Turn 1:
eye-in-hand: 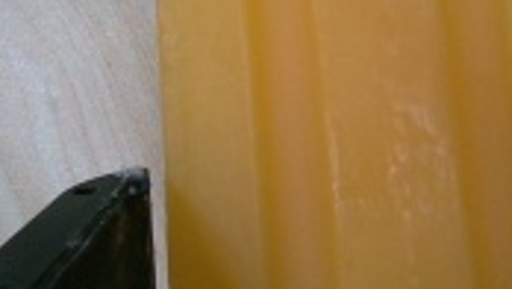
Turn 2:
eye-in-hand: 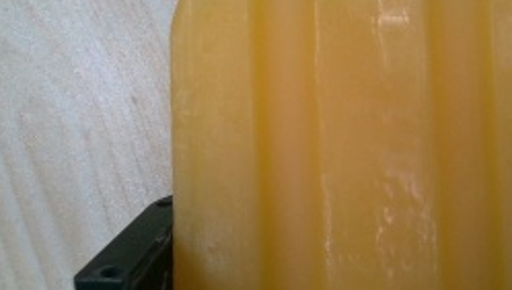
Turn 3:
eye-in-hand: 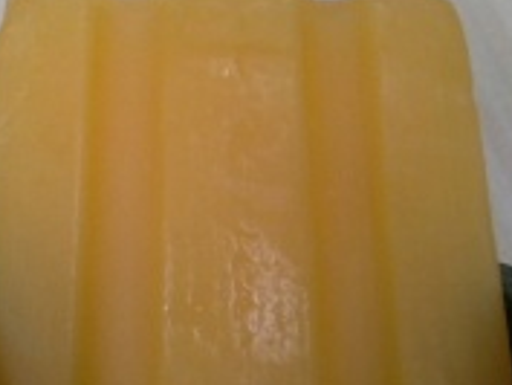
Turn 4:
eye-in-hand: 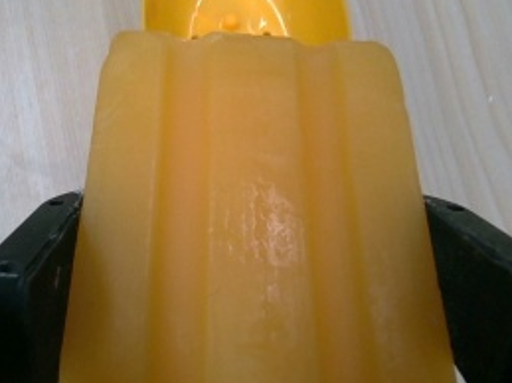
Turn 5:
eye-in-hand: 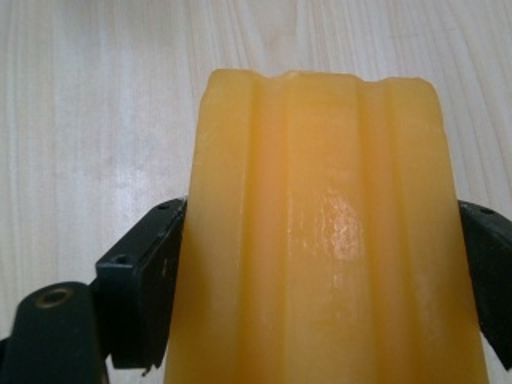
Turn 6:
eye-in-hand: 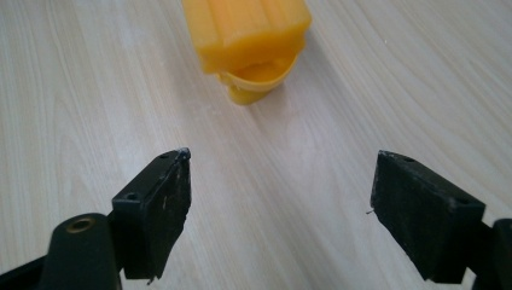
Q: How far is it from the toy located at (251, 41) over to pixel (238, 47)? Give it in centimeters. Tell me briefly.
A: 0.8 centimetres or so.
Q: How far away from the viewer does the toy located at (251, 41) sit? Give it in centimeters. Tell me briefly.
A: The toy located at (251, 41) sits about 15.2 centimetres away.
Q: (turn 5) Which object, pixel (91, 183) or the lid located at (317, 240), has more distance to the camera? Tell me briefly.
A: Pixel (91, 183) sits farther back.
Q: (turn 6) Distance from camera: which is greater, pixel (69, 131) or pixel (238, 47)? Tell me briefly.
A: My answer is pixel (69, 131).
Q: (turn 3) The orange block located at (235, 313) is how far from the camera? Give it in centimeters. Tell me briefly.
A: Roughly 7.7 centimetres.
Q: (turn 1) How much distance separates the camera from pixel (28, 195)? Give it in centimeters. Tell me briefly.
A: 13.7 centimetres or so.
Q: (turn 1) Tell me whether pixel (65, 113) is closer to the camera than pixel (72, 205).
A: no
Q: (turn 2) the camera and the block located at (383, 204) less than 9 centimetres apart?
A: yes
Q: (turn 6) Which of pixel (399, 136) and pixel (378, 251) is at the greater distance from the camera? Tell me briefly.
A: The farther one is pixel (399, 136).
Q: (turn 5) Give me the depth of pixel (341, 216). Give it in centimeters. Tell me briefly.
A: 7.8 centimetres, roughly.
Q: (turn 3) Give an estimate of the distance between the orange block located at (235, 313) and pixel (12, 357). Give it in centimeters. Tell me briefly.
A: It's about 2.8 centimetres.
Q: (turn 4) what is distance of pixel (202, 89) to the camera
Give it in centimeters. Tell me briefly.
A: Roughly 8.6 centimetres.
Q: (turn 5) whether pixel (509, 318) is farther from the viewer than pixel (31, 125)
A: no
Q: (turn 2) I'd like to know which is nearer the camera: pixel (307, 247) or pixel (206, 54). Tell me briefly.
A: Looks like pixel (307, 247).
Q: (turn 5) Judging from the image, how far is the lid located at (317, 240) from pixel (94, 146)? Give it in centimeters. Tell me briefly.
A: Around 17.9 centimetres, point to point.
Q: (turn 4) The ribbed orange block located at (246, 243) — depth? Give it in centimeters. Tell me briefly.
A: Around 7.7 centimetres.
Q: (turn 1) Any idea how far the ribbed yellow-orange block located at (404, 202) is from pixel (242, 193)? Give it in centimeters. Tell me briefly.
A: approx 2.5 centimetres
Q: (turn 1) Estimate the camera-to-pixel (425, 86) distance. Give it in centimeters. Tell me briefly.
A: Pixel (425, 86) sits about 10.0 centimetres away.
